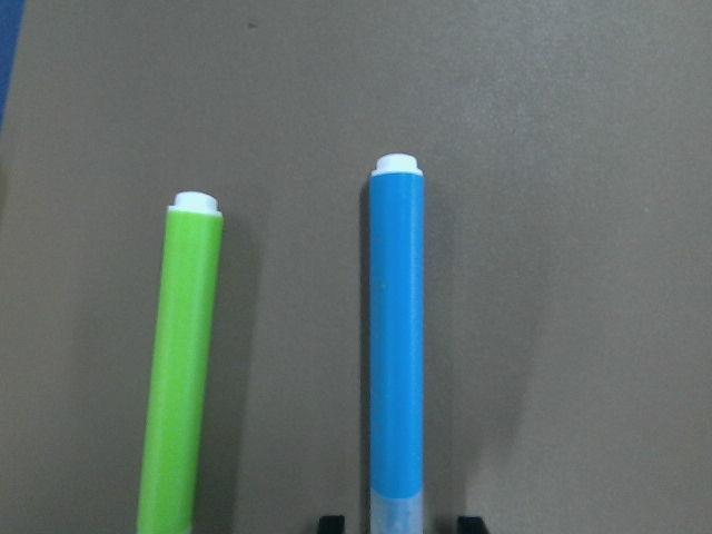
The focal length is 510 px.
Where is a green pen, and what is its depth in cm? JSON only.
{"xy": [194, 219], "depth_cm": 14.4}
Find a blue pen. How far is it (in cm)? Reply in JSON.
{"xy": [396, 188], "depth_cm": 14.9}
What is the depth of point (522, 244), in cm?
16.0
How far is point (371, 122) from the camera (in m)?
0.160
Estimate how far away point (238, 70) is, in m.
0.159
